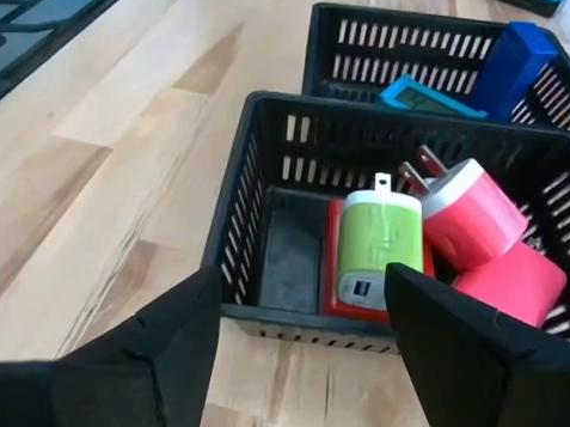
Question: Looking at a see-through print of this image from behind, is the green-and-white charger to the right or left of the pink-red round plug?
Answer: right

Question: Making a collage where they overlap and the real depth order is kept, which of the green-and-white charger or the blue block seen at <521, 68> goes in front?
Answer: the green-and-white charger

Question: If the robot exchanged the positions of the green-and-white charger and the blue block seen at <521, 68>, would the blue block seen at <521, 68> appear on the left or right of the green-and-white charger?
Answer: left

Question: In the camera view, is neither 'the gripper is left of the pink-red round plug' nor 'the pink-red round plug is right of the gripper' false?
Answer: yes

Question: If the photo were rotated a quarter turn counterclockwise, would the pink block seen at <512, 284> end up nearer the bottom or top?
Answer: top

